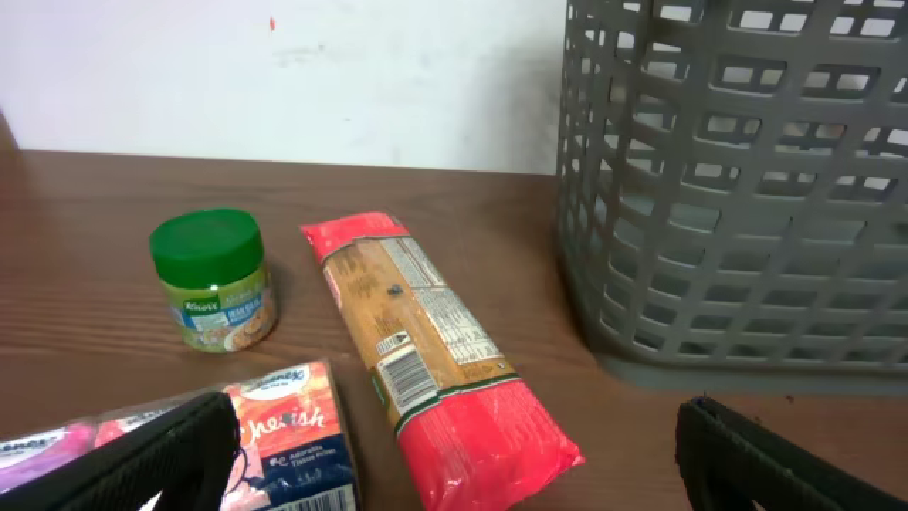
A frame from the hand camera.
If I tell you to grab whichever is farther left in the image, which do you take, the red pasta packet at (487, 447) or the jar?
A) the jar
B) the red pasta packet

A

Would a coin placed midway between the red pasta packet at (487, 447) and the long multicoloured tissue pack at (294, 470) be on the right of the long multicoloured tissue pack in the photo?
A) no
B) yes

B

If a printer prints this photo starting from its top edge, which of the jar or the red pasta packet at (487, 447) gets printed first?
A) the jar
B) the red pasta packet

A

